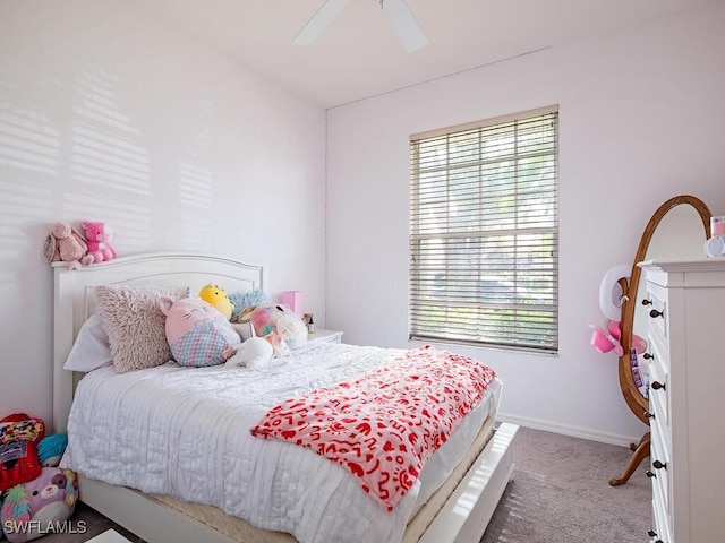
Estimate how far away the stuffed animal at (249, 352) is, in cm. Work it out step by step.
Edges: (228, 359), (272, 359)
Physical size ~ 23.1 cm
Size in pixels = 272 - 228 = 44 px
Focal length ~ 400 px
Distance = focal length * physical size / size in pixels = 400 * 23.1 / 44 = 210.0 cm
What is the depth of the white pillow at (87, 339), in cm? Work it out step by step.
Edges: (97, 314), (72, 371)
Physical size ~ 31.0 cm
Size in pixels = sqrt((97 - 72)**2 + (371 - 314)**2) = 62 px
Distance = focal length * physical size / size in pixels = 400 * 31.0 / 62 = 200.0 cm
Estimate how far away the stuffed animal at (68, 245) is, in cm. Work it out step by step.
Edges: (43, 257), (93, 257)
Physical size ~ 24.8 cm
Size in pixels = 93 - 43 = 50 px
Distance = focal length * physical size / size in pixels = 400 * 24.8 / 50 = 198.4 cm
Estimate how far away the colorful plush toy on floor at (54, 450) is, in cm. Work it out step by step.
Edges: (52, 434), (52, 466)
Physical size ~ 15.2 cm
Size in pixels = 466 - 434 = 32 px
Distance = focal length * physical size / size in pixels = 400 * 15.2 / 32 = 190.0 cm
